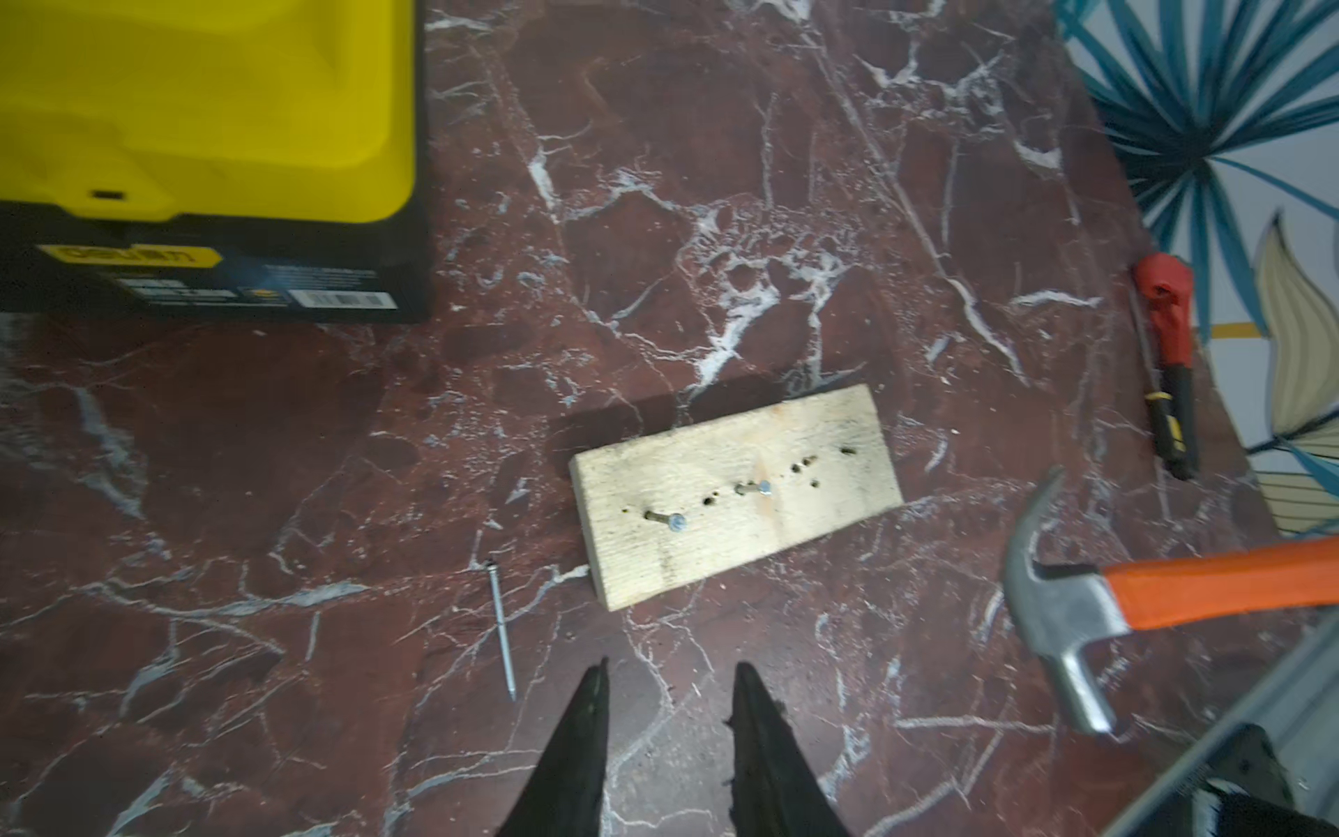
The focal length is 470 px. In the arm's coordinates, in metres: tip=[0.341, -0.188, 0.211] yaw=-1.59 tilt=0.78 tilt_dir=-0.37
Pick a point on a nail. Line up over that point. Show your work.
Nail: at (490, 565)
Spot straight below the gripper: (562, 593)
Gap right in the picture: about -0.041 m
Gap up in the picture: about 0.015 m
Picture right, in the arm's axes = (cos(yaw), sin(yaw)) = (cos(-1.59), sin(-1.59)) = (-0.019, -1.000)
Picture up, in the arm's axes = (-sin(yaw), cos(yaw)) = (1.000, -0.019)
Move = gap right * picture right + gap up * picture up = -0.041 * (-0.019, -1.000) + 0.015 * (1.000, -0.019) = (0.016, 0.041) m
Goal = tip + move = (0.341, -0.188) + (0.016, 0.041) = (0.357, -0.147) m
Distance to move = sqrt(0.016^2 + 0.041^2) = 0.044 m
Lined up before moving (within 0.02 m)? 0.044 >= 0.02, so no
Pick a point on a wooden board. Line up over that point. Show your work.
Wooden board: at (811, 446)
Spot straight below the gripper: (562, 593)
Gap right in the picture: about 0.144 m
Gap up in the picture: about 0.081 m
Picture right, in the arm's axes = (cos(yaw), sin(yaw)) = (cos(-1.59), sin(-1.59)) = (-0.019, -1.000)
Picture up, in the arm's axes = (-sin(yaw), cos(yaw)) = (1.000, -0.019)
Move = gap right * picture right + gap up * picture up = 0.144 * (-0.019, -1.000) + 0.081 * (1.000, -0.019) = (0.078, -0.146) m
Goal = tip + move = (0.341, -0.188) + (0.078, -0.146) = (0.419, -0.334) m
Distance to move = sqrt(0.078^2 + (-0.146)^2) = 0.166 m
Lined up before moving (within 0.02 m)? 0.166 >= 0.02, so no
